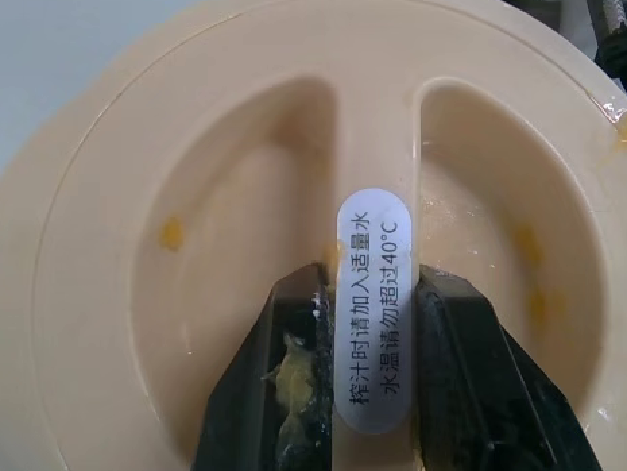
Q1. what depth is the spot at (33, 226) at
Give it in mm. Just the number.
A1. 94

Q2. what depth is the spot at (244, 51) at
Give it in mm. Just the number.
A2. 106

Q3. what depth is the spot at (326, 107) at
Give it in mm. Just the number.
A3. 108

